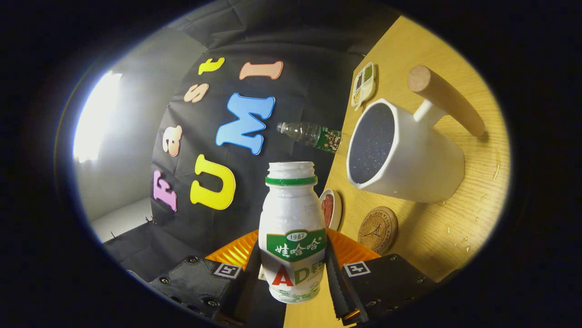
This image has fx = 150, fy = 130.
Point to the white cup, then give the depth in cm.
(400, 155), 7.6 cm

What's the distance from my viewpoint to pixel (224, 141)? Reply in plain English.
Looks like 75.2 cm.

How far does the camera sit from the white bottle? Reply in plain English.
9.6 cm, roughly.

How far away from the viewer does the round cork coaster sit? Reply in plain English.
19.7 cm from the camera.

